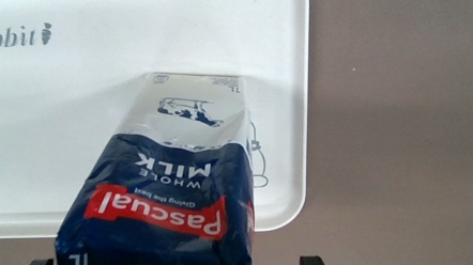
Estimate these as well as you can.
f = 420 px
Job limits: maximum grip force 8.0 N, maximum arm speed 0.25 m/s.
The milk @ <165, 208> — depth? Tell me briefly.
14.6cm.
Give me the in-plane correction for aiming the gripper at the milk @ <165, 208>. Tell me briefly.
It needs 0.3cm to the left and 2.8cm up.
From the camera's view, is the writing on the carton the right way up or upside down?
Upside down
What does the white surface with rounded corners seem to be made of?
It seems to be made of smooth, hard plastic.
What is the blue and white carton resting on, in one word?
Tray
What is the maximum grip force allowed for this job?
The maximum grip force allowed is 8.0 N.
